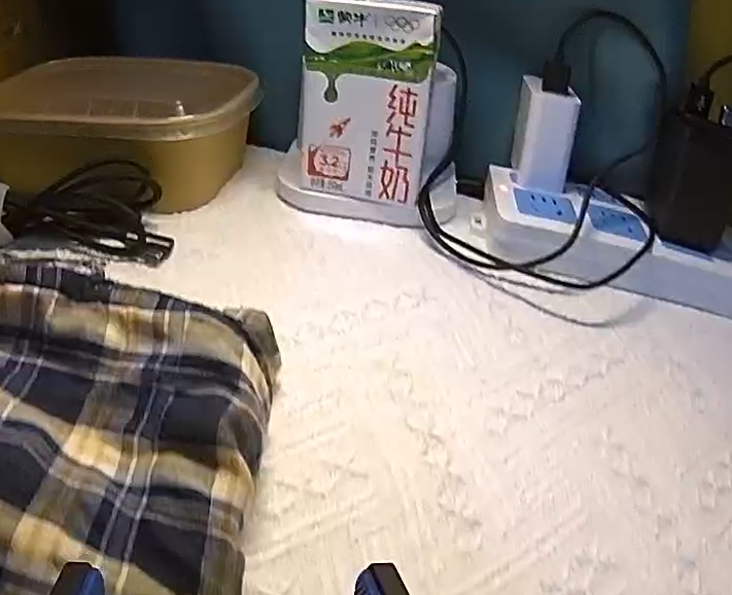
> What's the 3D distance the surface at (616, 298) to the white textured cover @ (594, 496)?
I get 13.2 cm.
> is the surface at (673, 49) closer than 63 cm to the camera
yes
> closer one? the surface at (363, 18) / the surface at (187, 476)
The surface at (187, 476) is closer.
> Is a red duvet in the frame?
no
